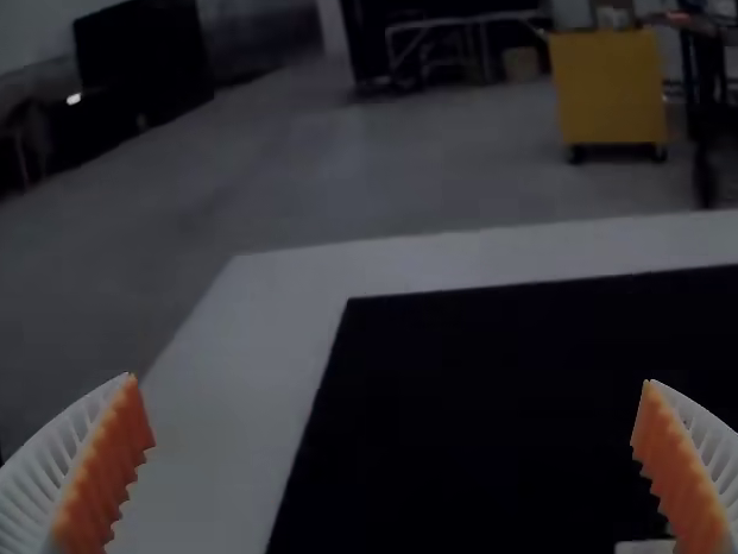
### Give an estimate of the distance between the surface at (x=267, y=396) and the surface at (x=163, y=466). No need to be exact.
15 centimetres

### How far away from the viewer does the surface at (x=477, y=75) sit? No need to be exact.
587 centimetres

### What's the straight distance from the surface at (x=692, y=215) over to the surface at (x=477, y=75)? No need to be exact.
524 centimetres

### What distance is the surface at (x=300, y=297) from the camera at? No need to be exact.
92 centimetres

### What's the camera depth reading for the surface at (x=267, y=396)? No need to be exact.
70 centimetres

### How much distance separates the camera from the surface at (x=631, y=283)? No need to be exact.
80 centimetres

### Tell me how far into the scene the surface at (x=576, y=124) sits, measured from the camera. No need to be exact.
356 centimetres

